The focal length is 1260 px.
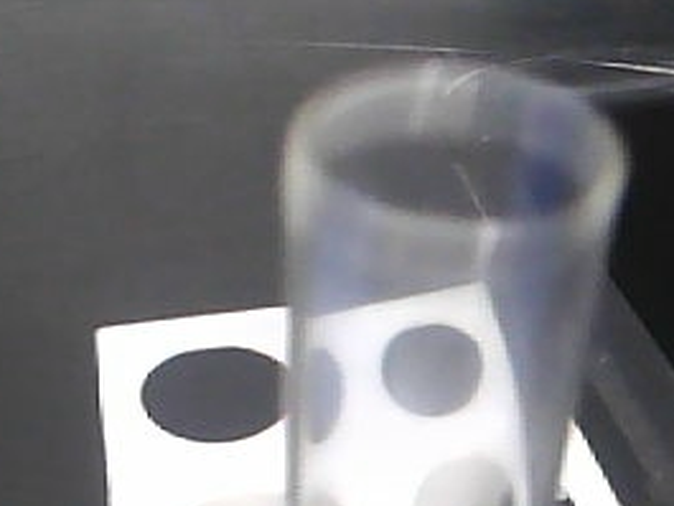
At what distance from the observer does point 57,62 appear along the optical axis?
1.539ft

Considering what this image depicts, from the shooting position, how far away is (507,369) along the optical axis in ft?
0.310

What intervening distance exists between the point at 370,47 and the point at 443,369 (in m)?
0.396

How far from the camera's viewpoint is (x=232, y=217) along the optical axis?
1.286 feet

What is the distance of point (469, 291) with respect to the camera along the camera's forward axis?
92mm

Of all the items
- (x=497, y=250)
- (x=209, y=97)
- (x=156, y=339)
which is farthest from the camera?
(x=209, y=97)

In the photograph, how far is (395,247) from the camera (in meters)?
0.091

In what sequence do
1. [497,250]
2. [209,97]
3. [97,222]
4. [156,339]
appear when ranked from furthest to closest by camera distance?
[209,97], [97,222], [156,339], [497,250]

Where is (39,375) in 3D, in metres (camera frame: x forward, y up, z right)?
(0.334, -0.032, -0.078)

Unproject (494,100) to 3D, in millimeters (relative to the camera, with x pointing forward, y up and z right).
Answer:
(102, 12, 13)

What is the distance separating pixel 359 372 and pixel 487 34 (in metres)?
0.411

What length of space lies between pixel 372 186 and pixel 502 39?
406 millimetres

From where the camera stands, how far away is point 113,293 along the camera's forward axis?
0.362m

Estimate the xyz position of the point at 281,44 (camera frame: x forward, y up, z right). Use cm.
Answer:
(48.3, 7.9, -2.1)

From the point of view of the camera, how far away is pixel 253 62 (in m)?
0.472

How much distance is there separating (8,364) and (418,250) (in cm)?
26.5

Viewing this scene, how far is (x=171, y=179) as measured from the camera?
40.8 centimetres

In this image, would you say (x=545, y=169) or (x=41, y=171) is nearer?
(x=545, y=169)

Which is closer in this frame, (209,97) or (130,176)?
(130,176)

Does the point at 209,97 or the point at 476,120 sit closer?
the point at 476,120

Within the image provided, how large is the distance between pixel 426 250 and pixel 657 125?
39.8 centimetres

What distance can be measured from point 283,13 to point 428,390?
42.2cm

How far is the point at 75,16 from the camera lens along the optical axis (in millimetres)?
497
